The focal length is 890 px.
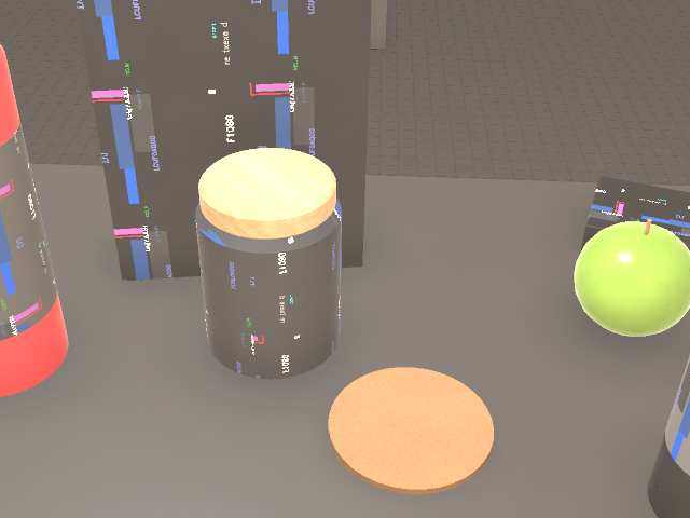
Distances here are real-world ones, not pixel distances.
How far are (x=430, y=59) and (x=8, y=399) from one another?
90.69 inches

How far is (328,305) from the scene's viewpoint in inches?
19.85

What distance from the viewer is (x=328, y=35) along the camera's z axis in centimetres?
51.0

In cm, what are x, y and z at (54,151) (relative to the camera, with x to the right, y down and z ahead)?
(-71.2, -26.3, 218.4)

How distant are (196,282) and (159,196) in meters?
0.07

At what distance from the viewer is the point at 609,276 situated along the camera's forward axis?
524 mm

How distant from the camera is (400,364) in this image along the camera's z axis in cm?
53.3

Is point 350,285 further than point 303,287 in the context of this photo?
Yes

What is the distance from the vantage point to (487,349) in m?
0.55

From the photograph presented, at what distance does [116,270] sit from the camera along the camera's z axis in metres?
0.60

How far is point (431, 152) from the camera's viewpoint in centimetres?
220.8

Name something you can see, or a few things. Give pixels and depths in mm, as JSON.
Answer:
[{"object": "jar", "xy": [270, 261], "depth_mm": 464}, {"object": "coaster", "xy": [411, 431], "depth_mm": 485}]

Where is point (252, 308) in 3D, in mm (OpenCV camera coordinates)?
(-50, 27, 483)

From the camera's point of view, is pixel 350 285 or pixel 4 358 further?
pixel 350 285

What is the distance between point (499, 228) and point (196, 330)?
0.24m

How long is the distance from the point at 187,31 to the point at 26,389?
0.22 meters

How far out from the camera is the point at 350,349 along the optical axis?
21.40 inches

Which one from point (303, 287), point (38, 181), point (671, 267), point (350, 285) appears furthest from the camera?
point (38, 181)
